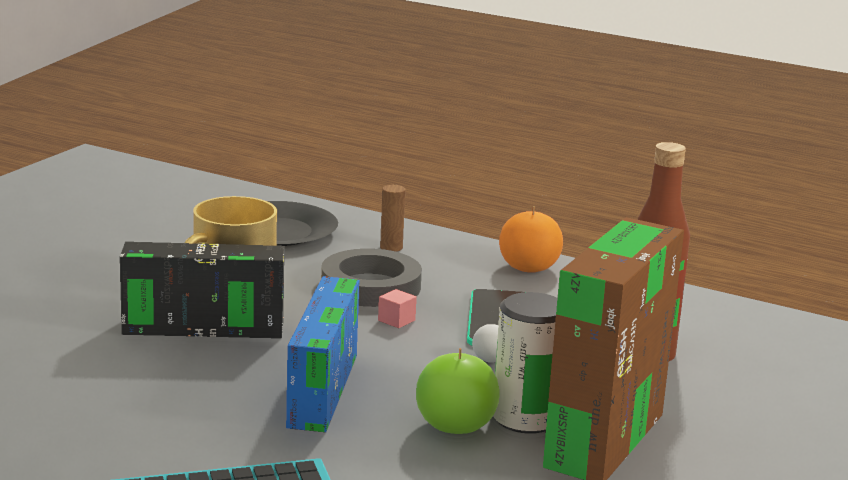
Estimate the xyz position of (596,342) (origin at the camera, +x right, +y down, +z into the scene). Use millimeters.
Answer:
(150, 89, 1336)

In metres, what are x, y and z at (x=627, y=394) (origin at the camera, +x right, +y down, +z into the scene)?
(0.184, 0.140, 1.387)

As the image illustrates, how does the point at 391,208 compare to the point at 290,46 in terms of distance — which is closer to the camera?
the point at 391,208

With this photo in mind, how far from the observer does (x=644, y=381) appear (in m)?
1.43

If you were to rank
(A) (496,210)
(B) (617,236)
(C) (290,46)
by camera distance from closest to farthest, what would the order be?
(B) (617,236) < (A) (496,210) < (C) (290,46)

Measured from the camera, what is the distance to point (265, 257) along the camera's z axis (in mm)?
1604

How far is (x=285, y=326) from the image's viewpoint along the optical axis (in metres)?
1.66

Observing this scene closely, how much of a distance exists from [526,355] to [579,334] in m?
0.10

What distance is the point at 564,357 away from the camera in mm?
1356

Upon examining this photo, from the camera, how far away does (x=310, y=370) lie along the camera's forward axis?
1.42 meters

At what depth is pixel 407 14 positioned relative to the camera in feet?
21.54

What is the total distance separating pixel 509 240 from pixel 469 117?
11.199 feet

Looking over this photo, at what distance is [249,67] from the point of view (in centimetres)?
565.3

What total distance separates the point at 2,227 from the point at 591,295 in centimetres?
87.6

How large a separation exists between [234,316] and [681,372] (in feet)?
1.55

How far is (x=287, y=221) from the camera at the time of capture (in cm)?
194.5

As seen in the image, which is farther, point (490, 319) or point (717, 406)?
point (490, 319)
